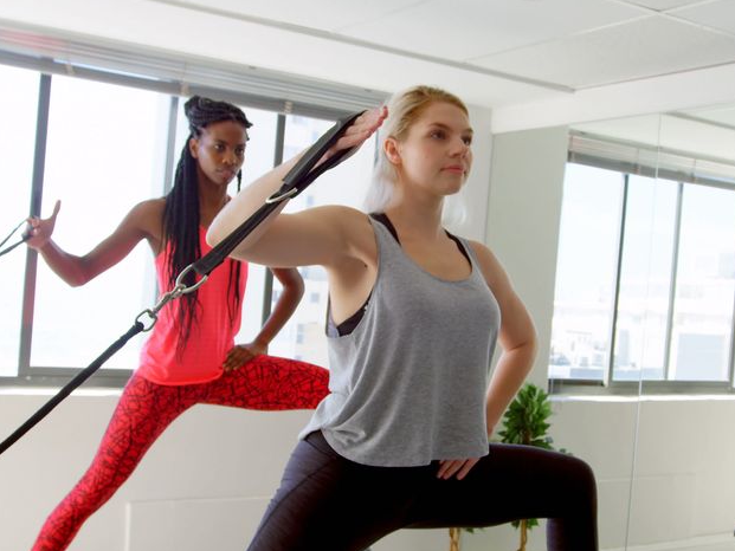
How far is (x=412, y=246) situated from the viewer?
210cm

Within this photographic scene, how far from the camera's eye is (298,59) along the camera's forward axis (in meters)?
4.12

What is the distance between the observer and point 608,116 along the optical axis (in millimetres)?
4190

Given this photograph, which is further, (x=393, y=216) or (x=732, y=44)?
(x=732, y=44)

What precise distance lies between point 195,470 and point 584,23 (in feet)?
7.67

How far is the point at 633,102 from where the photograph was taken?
4.07m

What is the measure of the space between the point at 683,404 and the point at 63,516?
2284mm

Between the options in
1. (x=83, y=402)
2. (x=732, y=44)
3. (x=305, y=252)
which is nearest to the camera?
(x=305, y=252)

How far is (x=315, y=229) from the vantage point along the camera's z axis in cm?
191

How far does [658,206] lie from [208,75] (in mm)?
1890

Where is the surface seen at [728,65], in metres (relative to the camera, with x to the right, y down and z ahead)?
(1.32, -0.77, 3.67)

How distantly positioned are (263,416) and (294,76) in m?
1.44

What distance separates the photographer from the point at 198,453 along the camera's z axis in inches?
166

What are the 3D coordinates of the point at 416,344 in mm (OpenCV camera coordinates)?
(94, 133, 1964)

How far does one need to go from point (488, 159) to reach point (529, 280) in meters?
0.64

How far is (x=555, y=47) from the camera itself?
3617 mm

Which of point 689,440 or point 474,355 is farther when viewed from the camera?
point 689,440

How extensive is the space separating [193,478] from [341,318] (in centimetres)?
240

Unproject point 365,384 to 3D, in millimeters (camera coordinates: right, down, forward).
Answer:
(-4, 211, 1976)

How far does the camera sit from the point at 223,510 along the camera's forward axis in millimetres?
4265

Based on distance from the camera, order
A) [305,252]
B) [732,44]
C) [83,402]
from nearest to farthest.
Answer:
[305,252] < [732,44] < [83,402]

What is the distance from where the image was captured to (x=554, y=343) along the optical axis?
15.0ft
